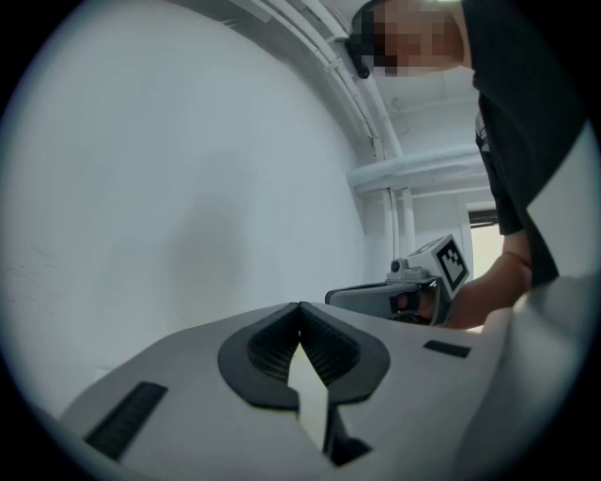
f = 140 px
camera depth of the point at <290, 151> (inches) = 29
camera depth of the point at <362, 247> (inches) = 61
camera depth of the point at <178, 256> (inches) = 14
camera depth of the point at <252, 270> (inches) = 21
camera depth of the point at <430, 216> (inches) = 47
